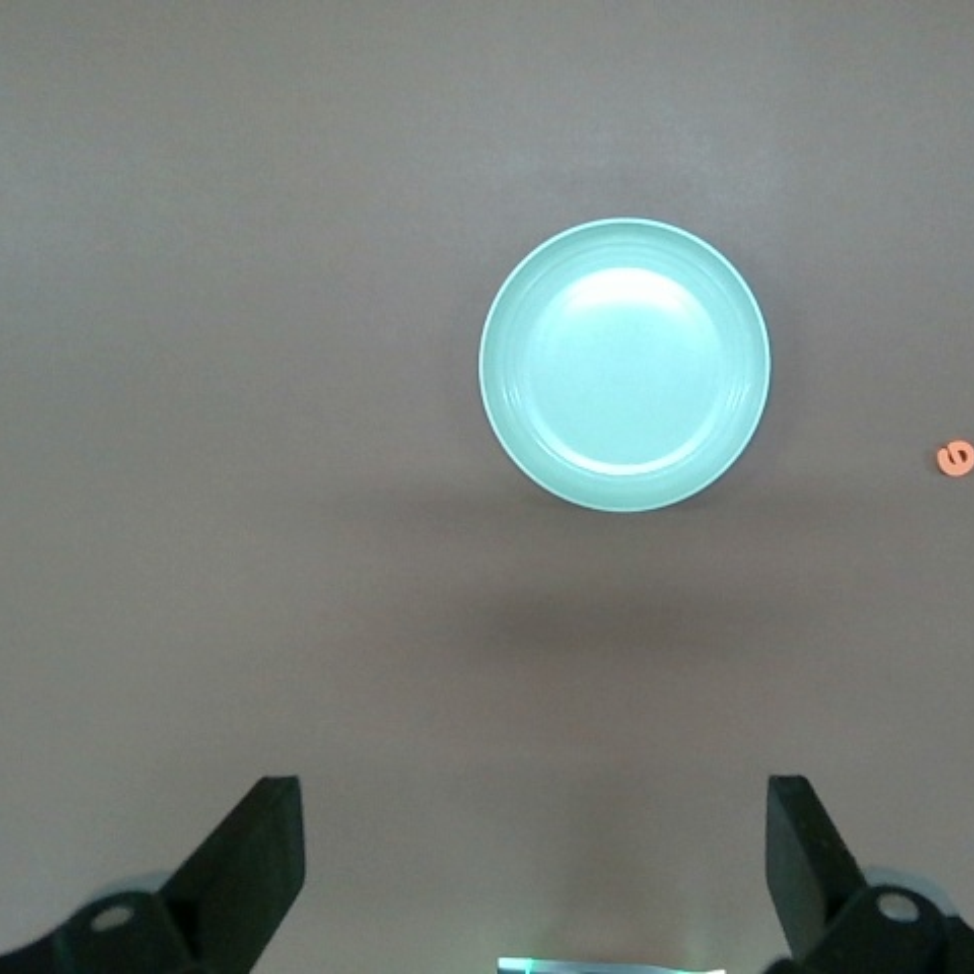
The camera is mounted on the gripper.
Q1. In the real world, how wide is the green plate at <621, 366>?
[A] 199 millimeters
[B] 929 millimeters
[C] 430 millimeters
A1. [A] 199 millimeters

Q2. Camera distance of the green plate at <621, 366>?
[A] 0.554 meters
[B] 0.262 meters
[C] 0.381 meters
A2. [A] 0.554 meters

